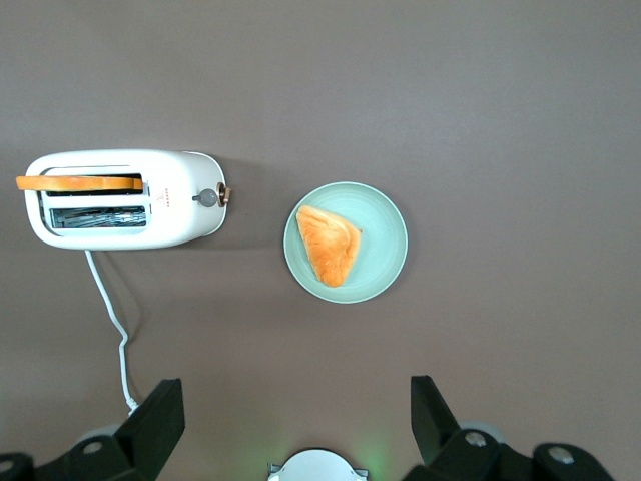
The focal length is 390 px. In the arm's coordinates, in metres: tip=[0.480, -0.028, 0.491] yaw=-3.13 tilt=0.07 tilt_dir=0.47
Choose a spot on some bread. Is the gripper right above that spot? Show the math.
Bread: pixel (331, 239)
Going straight down, the gripper lands at: (338, 228)
Error right in the image ≈ -0.012 m
Error up in the image ≈ -0.017 m
Image right, in the arm's axes = (cos(yaw), sin(yaw)) = (cos(-3.13), sin(-3.13)) = (-1.000, -0.012)
Image up, in the arm's axes = (-sin(yaw), cos(yaw)) = (0.012, -1.000)
Move = error right × image right + error up × image up = -0.012 × (-1.000, -0.012) + (-0.017) × (0.012, -1.000) = (0.012, 0.017) m
New position = tip + move = (0.480, -0.028) + (0.012, 0.017) = (0.492, -0.011) m
Length of the move = √(0.012² + 0.017²) = 0.021 m
Lined up (within 0.02 m)? 0.021 ≥ 0.02, so no
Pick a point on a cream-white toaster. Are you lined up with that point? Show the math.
Cream-white toaster: pixel (170, 202)
Going straight down, the gripper lands at: (338, 228)
Error right in the image ≈ -0.205 m
Error up in the image ≈ 0.052 m
Image right, in the arm's axes = (cos(yaw), sin(yaw)) = (cos(-3.13), sin(-3.13)) = (-1.000, -0.012)
Image up, in the arm's axes = (-sin(yaw), cos(yaw)) = (0.012, -1.000)
Move = error right × image right + error up × image up = -0.205 × (-1.000, -0.012) + 0.052 × (0.012, -1.000) = (0.206, -0.050) m
New position = tip + move = (0.480, -0.028) + (0.206, -0.050) = (0.686, -0.078) m
Length of the move = √(0.206² + (-0.050)²) = 0.212 m
Lined up (within 0.02 m)? 0.212 ≥ 0.02, so no
